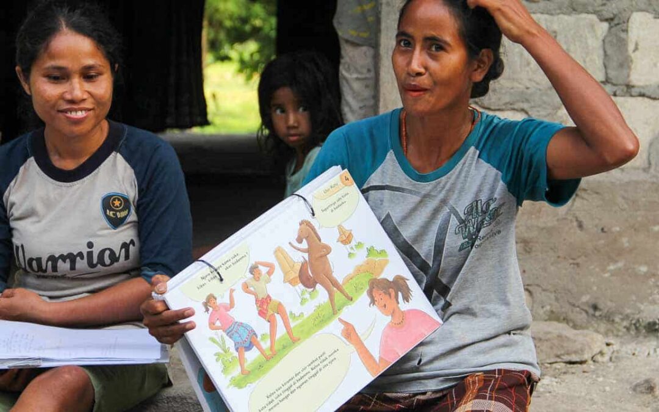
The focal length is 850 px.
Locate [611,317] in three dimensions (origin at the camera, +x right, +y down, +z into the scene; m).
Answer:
(1.04, 0.41, 3.13)

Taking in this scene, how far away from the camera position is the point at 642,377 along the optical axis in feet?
9.34

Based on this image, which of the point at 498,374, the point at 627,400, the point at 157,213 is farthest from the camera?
the point at 627,400

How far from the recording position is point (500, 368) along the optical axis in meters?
1.84

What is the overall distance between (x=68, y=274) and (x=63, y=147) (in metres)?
0.34

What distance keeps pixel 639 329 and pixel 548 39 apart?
1.70 metres

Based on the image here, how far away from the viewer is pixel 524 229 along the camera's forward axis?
3.11m

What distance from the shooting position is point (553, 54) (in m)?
1.77

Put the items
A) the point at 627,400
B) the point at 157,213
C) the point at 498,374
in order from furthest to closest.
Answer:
the point at 627,400 > the point at 157,213 > the point at 498,374

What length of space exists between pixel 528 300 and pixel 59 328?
5.85 ft

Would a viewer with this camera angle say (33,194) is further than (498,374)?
Yes

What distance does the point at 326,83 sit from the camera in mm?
3518

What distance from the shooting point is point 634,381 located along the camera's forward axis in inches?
111

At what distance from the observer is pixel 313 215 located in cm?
182

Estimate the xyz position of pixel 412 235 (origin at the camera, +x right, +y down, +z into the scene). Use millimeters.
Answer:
(186, 65, 1895)

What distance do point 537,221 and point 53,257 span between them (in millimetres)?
1740

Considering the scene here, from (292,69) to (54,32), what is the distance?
142cm

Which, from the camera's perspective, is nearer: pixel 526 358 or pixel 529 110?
pixel 526 358

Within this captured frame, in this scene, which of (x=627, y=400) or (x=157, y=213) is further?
(x=627, y=400)

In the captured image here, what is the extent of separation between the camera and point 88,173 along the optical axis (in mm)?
2213

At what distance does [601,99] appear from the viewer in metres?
1.75

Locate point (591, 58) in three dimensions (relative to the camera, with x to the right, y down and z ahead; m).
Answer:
(0.93, -0.52, 3.01)

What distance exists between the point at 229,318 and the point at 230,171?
5330mm
